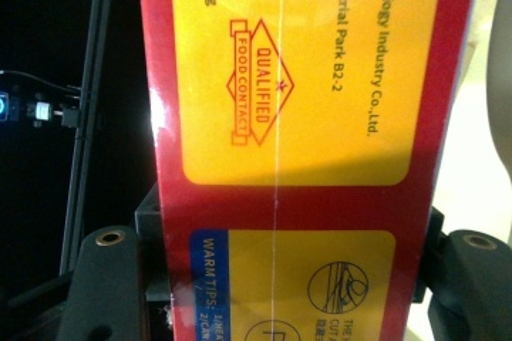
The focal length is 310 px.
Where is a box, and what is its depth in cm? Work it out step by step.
Position in the image: (297, 171)
Edges: (158, 170), (435, 170)
Size in the image = 435 - 158 = 277 px
True size ≈ 5.7 cm
Depth = focal length · true size / size in the image = 310 · 5.7 / 277 = 6.4 cm
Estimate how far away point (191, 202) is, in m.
0.067
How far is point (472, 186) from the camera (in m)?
0.262
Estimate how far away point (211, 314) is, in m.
0.077
